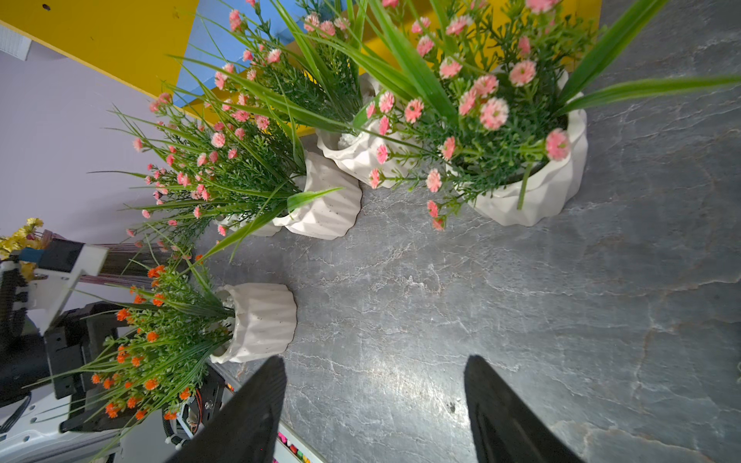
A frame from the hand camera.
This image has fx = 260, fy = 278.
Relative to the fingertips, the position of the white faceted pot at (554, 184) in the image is higher.
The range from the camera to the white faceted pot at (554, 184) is 155 mm.
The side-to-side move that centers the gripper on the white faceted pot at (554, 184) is 107 mm to the right.
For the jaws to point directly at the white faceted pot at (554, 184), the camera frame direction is up.
